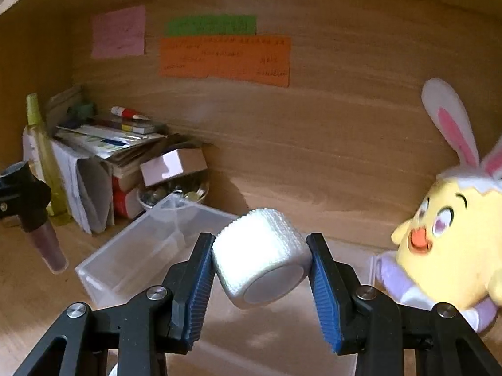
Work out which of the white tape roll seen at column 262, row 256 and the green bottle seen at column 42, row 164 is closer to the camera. The white tape roll
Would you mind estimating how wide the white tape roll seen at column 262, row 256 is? 3.5 cm
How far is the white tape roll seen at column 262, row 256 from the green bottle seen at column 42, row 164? 40.5 cm
